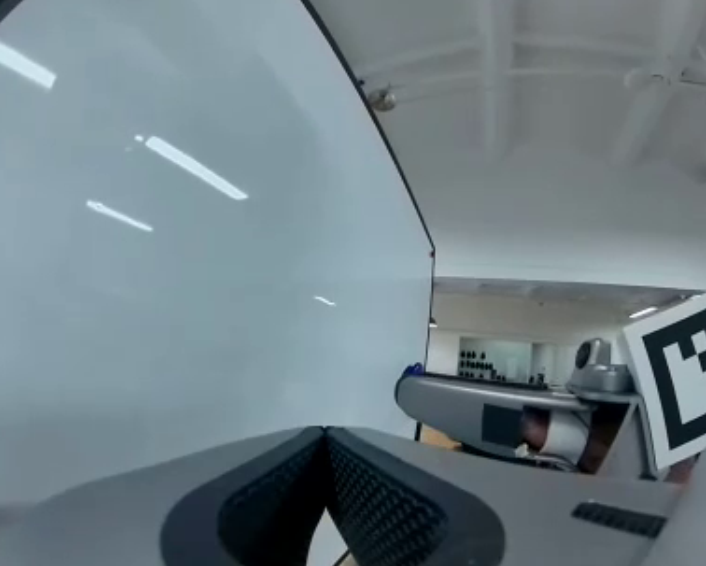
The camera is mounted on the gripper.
Question: Measure how much further back the point at column 281, row 256 is relative to the point at column 236, row 210. I need it in centimeters. Format: JSON
Answer: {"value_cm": 5.5}

Question: Determine whether the point at column 581, row 432 is positioned farther from the camera than the point at column 391, row 28. Format: JSON
Answer: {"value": false}

Question: The point at column 395, row 370: how much farther than the point at column 150, row 398 (centimeters)? Format: JSON
Answer: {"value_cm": 47.7}

